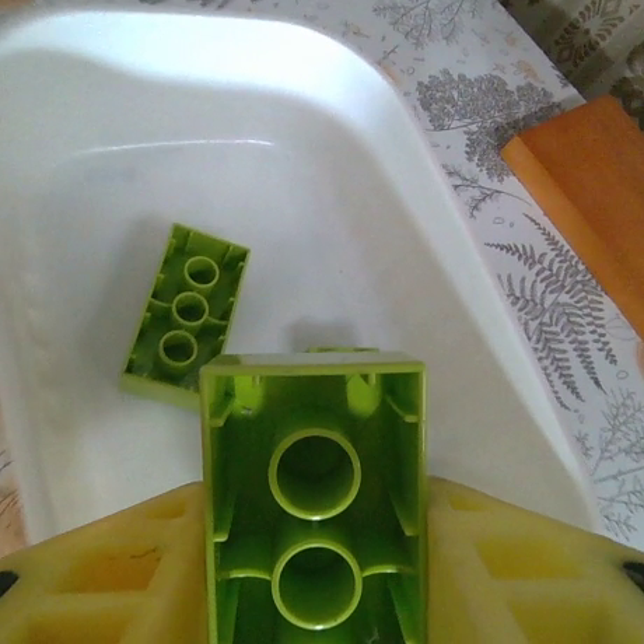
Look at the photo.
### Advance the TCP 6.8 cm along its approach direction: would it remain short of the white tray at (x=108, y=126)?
Yes.

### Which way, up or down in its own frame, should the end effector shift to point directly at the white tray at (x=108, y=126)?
Up.

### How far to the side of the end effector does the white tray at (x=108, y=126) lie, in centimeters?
Left 8.4 cm.

